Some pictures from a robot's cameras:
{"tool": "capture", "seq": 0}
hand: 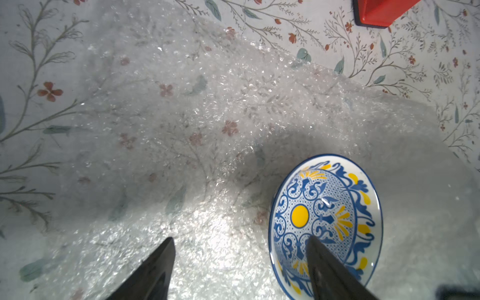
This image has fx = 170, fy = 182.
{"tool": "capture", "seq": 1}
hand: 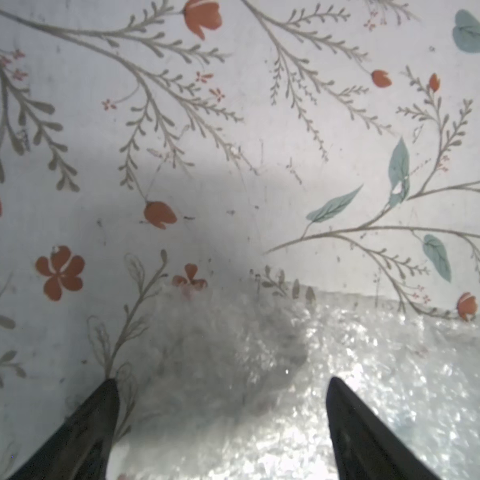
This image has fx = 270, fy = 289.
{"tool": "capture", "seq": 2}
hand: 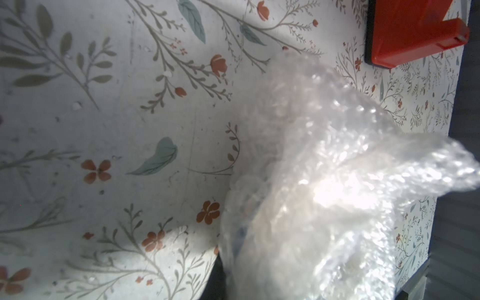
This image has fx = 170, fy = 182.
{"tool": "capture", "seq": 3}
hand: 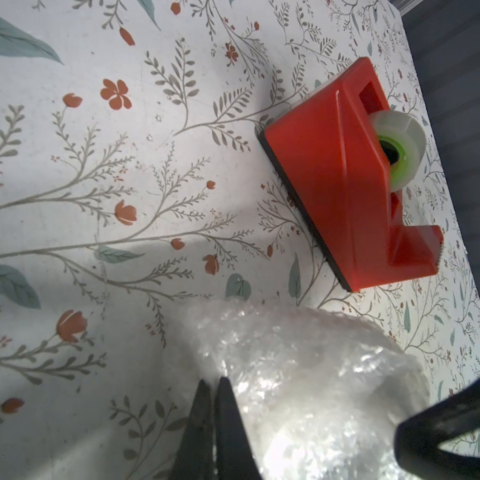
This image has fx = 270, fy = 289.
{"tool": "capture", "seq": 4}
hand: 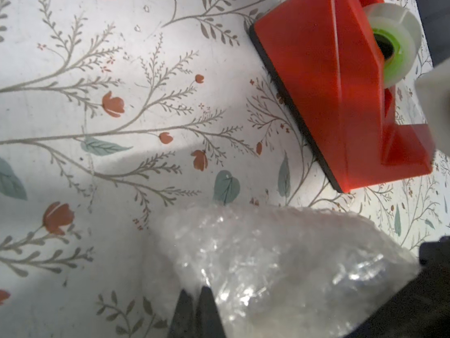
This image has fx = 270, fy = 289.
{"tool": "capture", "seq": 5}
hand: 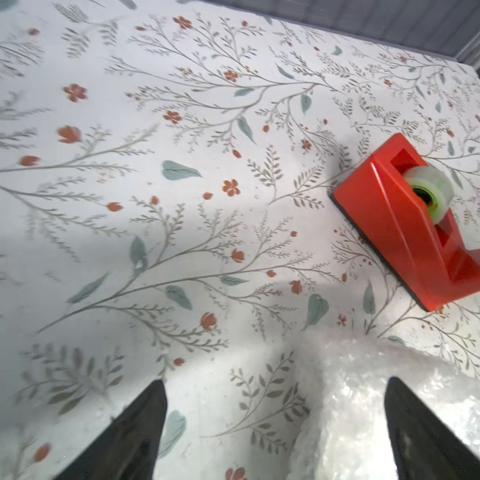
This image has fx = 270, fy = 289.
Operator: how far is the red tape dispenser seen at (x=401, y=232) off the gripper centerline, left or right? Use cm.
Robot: Best guess: 11.7 centimeters right.
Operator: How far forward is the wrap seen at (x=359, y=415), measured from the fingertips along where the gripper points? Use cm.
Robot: Something like 2.8 centimeters.
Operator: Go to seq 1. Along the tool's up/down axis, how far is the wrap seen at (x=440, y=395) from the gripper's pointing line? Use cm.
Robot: Go 2.6 centimeters down.
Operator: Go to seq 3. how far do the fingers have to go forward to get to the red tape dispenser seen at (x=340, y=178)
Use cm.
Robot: The red tape dispenser seen at (x=340, y=178): 11.8 centimeters.
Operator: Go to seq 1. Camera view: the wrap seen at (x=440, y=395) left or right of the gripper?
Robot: It's right for the wrap seen at (x=440, y=395).
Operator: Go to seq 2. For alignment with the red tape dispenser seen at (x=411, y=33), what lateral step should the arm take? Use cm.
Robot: It comes to 16.8 centimeters right.
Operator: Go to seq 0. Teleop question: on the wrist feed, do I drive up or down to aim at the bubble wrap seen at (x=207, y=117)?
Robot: Needs to go up.
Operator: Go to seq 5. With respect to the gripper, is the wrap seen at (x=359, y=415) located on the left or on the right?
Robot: Right, I think.
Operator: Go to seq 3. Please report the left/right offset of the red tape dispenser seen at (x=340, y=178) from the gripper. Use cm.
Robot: Close to 8.7 centimeters right.
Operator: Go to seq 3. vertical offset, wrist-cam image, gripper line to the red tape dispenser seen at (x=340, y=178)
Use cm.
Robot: 4.0 centimeters up in the wrist view.
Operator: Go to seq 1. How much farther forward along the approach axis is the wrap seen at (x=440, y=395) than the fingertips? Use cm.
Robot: Approximately 1.7 centimeters.
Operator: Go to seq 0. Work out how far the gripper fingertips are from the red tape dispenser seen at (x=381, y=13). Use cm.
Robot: 31.0 centimeters away.
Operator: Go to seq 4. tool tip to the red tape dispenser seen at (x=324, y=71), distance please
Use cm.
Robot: Estimated at 15.7 centimeters.
